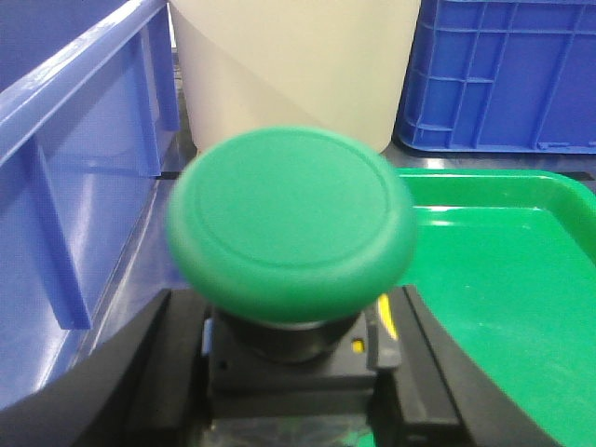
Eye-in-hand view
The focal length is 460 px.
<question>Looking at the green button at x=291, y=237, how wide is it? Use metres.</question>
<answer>0.040 metres</answer>
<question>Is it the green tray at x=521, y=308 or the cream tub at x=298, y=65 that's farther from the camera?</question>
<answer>The cream tub</answer>
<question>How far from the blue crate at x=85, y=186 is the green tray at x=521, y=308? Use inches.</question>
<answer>12.3 inches</answer>
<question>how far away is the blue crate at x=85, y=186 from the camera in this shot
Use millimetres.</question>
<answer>303 millimetres</answer>
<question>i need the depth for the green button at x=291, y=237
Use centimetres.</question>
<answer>7.0 centimetres</answer>
